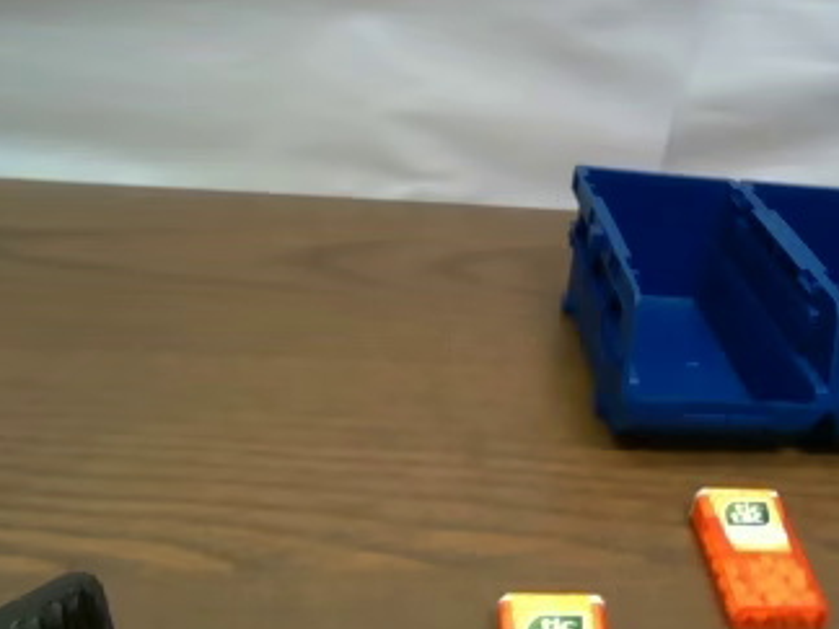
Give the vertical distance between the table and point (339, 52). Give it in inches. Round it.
4
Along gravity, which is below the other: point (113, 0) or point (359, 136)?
point (359, 136)
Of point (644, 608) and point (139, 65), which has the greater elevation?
point (139, 65)
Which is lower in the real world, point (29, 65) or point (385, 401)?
point (385, 401)
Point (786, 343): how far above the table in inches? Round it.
2
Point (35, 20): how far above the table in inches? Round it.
4
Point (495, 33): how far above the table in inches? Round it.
5
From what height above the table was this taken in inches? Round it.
10
